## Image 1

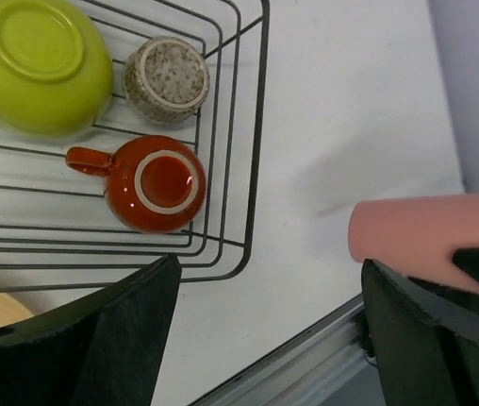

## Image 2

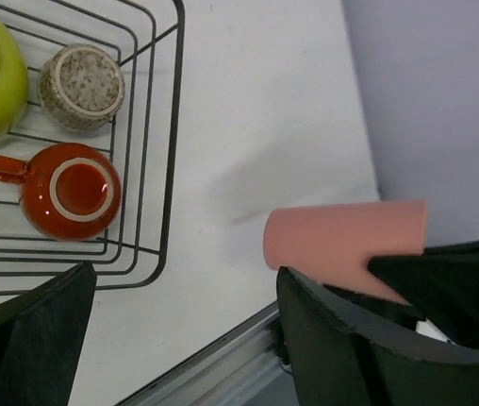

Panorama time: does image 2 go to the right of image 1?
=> yes
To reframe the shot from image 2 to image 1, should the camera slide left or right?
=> left
